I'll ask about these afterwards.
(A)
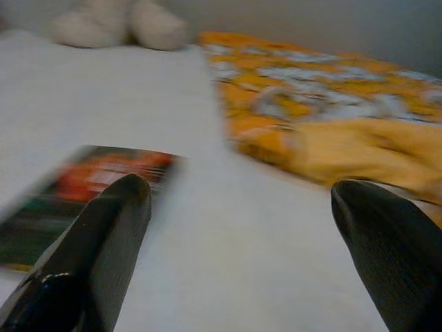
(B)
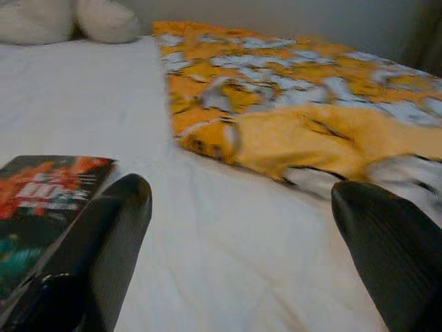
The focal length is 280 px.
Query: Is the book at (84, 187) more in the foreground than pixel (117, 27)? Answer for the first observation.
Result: Yes
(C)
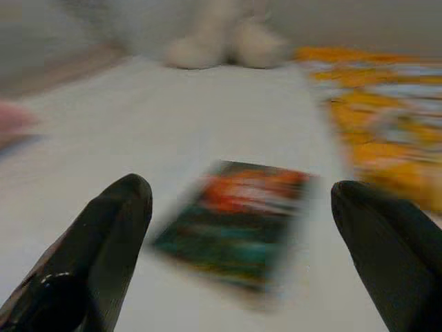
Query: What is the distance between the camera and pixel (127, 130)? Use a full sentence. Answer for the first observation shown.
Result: The camera sees pixel (127, 130) at a depth of 46.1 cm.
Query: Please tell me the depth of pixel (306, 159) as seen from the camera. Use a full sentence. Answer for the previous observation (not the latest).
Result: The estimated depth of pixel (306, 159) from the camera is 34.8 cm.
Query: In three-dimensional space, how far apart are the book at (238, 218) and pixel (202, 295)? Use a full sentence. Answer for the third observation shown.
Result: Taking depth into account, the book at (238, 218) and pixel (202, 295) are 9.3 cm apart.
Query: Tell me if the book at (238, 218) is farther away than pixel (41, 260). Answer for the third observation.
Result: Yes
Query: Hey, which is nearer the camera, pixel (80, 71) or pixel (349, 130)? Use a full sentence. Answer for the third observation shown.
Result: Of pixel (80, 71) and pixel (349, 130), the shallower in depth is pixel (349, 130).
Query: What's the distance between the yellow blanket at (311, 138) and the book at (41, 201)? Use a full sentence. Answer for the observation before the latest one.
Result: The actual distance between the yellow blanket at (311, 138) and the book at (41, 201) is close to 33.3 cm.
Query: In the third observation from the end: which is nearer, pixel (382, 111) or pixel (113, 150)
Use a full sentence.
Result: Comparing pixel (382, 111) and pixel (113, 150), the smaller distance from the camera belongs to pixel (113, 150).
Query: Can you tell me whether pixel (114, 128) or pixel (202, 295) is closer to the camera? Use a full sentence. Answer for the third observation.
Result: Weighing pixel (114, 128) against pixel (202, 295) for camera distance, the nearer is pixel (202, 295).
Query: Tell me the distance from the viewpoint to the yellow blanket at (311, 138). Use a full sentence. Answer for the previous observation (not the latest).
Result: The scene depth at the yellow blanket at (311, 138) is 38.4 cm.
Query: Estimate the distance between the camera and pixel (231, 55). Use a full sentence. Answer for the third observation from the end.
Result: Pixel (231, 55) is at a depth of 92.0 cm.
